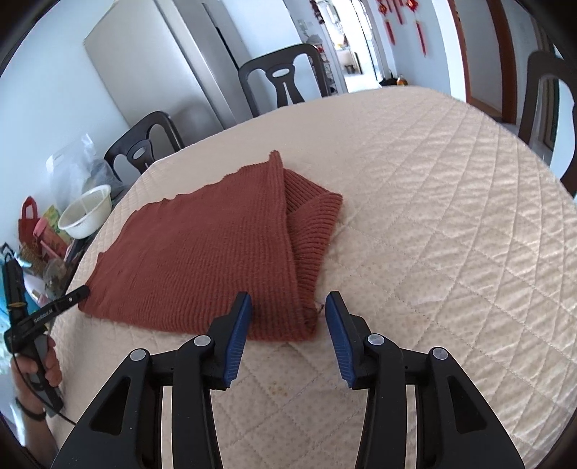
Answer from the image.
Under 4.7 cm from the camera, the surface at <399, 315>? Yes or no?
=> no
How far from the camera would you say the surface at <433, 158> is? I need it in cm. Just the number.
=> 18.4
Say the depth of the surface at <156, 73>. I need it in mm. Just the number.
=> 730
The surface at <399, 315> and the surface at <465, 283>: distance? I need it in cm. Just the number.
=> 5.0
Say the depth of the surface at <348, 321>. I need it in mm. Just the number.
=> 91
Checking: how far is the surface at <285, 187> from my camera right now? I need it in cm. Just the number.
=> 20.6
